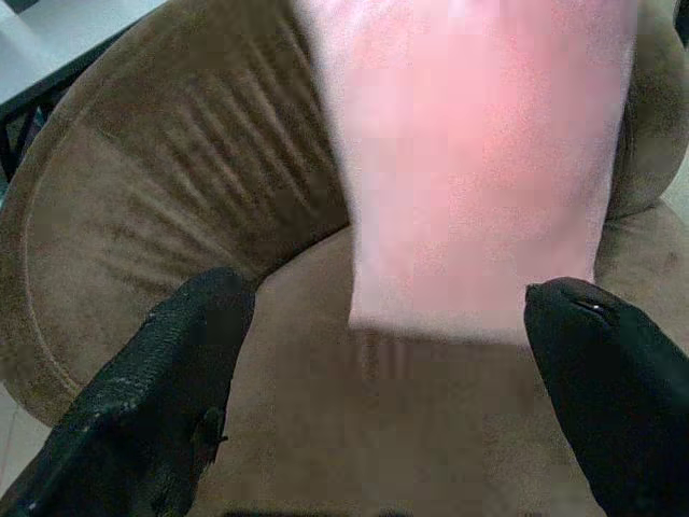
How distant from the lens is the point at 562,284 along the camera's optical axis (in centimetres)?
9.0

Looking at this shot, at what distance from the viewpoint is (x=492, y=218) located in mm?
376

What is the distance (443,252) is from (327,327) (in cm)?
24.5

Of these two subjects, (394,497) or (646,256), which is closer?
(394,497)

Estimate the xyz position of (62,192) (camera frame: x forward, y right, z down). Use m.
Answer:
(0.540, -0.357, -0.082)

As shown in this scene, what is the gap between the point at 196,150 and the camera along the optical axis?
592 millimetres

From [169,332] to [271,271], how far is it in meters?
0.66

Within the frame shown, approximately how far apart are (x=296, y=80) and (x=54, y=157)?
0.33 meters

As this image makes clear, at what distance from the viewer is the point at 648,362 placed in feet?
0.22

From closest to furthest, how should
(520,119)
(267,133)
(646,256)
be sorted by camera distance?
(520,119) < (646,256) < (267,133)

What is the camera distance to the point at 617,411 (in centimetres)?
7.1

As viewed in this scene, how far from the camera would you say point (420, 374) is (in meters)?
0.51

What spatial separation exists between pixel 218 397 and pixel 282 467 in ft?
1.58

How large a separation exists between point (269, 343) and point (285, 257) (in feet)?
0.50

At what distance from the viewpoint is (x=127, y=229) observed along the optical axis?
1.854 feet

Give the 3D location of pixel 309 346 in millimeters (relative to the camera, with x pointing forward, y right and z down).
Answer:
(588, -54, 118)

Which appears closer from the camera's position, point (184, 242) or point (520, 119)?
point (520, 119)

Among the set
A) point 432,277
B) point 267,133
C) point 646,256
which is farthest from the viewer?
point 267,133

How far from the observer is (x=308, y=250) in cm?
72.0

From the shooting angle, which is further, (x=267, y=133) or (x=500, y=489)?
(x=267, y=133)

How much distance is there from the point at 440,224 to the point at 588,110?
14.5cm

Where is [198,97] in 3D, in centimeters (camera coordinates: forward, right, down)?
(57.9, -20.1, -21.4)

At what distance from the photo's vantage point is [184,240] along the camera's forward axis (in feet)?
2.01
